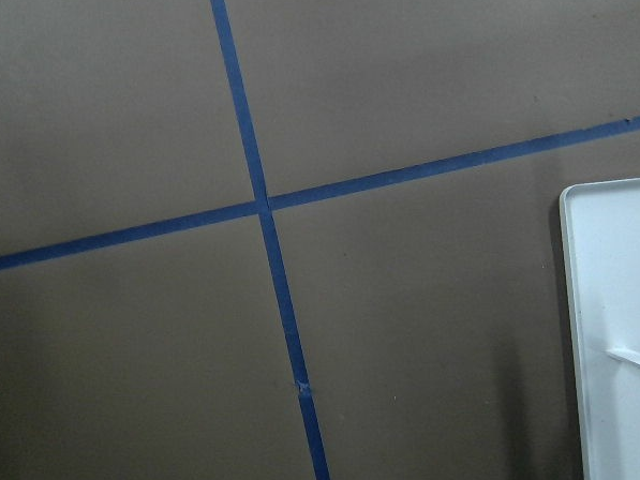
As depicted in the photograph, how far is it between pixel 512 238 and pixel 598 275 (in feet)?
0.217

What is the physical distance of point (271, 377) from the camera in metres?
0.352

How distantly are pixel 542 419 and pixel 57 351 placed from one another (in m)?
0.347

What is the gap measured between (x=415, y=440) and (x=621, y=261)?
19.3 cm

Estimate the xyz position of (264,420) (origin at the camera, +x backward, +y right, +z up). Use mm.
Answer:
(-352, -39, -128)

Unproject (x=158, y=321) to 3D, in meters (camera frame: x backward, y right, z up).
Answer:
(-0.352, -0.115, -0.058)

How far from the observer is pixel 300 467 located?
1.153ft

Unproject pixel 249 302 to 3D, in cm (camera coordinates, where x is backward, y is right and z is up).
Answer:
(-35.3, -5.0, -4.4)

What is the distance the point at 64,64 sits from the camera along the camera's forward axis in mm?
354

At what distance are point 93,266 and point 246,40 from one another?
19.3cm

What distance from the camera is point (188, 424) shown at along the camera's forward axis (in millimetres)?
351

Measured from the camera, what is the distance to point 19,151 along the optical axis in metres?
0.353

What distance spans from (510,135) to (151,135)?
25.4 centimetres

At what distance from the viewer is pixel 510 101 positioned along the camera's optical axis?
354 millimetres

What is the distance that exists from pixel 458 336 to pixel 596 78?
0.681 feet

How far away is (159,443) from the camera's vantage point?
0.351 m

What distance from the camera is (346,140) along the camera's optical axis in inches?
13.92

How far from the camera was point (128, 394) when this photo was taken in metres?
0.351
